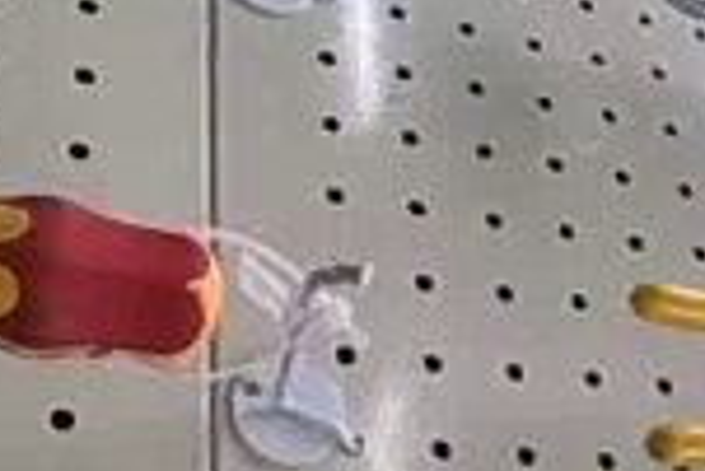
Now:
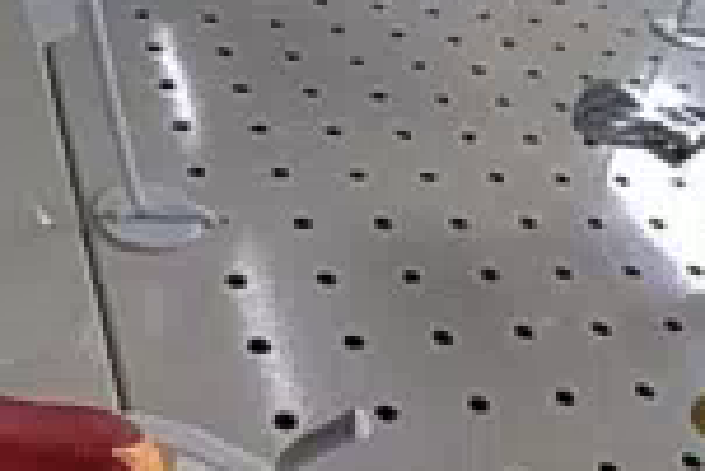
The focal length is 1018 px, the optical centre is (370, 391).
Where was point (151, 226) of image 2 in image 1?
out of view
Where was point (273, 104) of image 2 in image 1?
out of view
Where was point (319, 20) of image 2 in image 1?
out of view
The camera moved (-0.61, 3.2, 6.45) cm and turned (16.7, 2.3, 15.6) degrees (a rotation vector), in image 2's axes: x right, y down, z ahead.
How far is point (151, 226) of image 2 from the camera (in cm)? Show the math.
Match in image 1: out of view, so can't triangulate
Depth ≈ 31.5 cm
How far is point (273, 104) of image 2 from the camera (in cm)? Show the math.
Match in image 1: out of view, so can't triangulate
Depth ≈ 39.0 cm
